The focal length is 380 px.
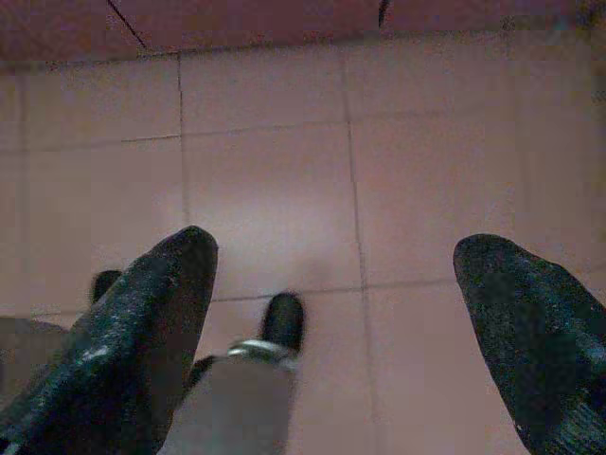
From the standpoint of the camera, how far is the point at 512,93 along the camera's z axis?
0.698 metres

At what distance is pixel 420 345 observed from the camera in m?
0.643

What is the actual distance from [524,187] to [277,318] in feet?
1.594

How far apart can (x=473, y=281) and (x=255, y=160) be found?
0.610 meters

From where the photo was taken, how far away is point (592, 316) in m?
0.062

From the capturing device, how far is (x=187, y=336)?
0.078 meters

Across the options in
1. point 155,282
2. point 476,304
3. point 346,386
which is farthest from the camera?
point 346,386

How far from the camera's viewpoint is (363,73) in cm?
69.0

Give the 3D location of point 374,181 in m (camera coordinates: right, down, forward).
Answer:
(0.125, -0.071, 0.671)

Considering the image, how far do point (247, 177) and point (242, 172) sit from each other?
0.52 inches

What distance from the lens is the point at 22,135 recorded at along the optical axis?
67.8 cm

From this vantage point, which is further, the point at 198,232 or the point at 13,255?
the point at 13,255

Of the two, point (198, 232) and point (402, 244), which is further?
point (402, 244)

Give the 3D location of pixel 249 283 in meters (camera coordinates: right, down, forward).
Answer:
(-0.091, 0.105, 0.654)

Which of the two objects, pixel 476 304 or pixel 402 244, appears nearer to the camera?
pixel 476 304

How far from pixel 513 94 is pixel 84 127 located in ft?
2.546

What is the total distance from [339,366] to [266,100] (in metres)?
0.478

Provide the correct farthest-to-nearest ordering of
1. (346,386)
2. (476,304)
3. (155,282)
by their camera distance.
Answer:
(346,386)
(476,304)
(155,282)

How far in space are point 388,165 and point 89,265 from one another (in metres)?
0.546

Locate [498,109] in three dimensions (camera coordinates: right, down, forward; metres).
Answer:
(0.354, -0.204, 0.691)

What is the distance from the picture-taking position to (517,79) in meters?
0.702

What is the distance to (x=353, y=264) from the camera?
657mm

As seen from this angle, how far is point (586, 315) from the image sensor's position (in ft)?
0.204
